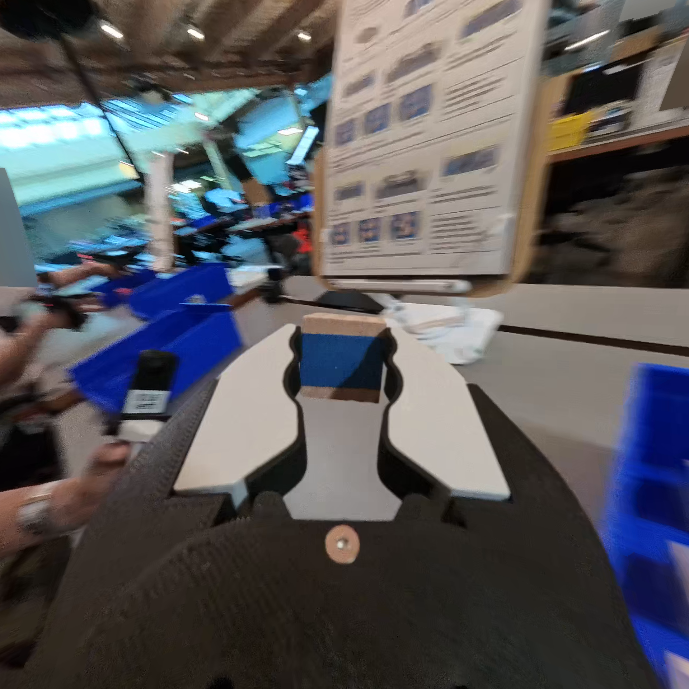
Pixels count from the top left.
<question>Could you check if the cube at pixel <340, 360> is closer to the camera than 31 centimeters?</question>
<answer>yes</answer>
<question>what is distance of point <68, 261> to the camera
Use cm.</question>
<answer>roughly 452 centimeters</answer>
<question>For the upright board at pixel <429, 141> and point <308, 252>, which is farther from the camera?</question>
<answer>point <308, 252></answer>
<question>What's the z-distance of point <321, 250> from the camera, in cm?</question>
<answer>roughly 50 centimeters</answer>
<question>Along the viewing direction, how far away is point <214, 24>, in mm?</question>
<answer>roughly 4598 millimeters</answer>
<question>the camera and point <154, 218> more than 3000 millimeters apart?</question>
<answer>no</answer>
